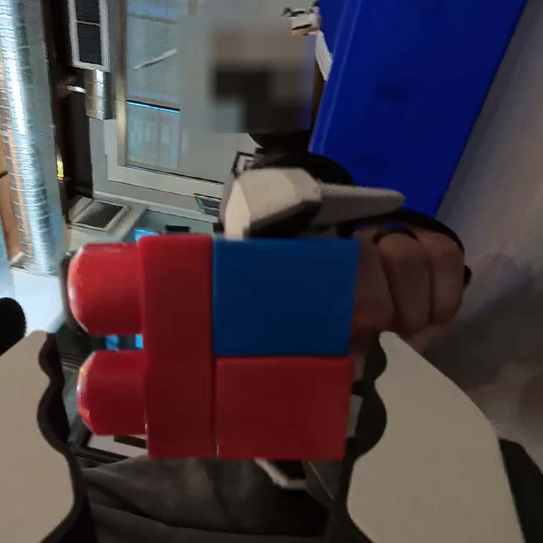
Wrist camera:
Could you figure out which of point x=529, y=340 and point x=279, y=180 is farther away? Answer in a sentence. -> Between point x=529, y=340 and point x=279, y=180, the more distant from the lens is point x=529, y=340.
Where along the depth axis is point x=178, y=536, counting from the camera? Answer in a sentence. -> Judging by eye, point x=178, y=536 is 40.6 cm from the camera.
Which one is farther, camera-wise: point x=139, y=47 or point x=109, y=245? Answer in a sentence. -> Of point x=139, y=47 and point x=109, y=245, the one farther from the camera is point x=139, y=47.
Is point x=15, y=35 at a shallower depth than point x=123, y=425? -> No
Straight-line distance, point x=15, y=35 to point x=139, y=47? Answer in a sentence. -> Taking depth into account, point x=15, y=35 and point x=139, y=47 are 224.4 cm apart.
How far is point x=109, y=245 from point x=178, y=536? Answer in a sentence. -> The vector from point x=109, y=245 to point x=178, y=536 has a length of 39.8 cm.
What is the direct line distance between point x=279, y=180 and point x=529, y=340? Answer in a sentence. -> The actual distance between point x=279, y=180 and point x=529, y=340 is close to 15.5 cm.
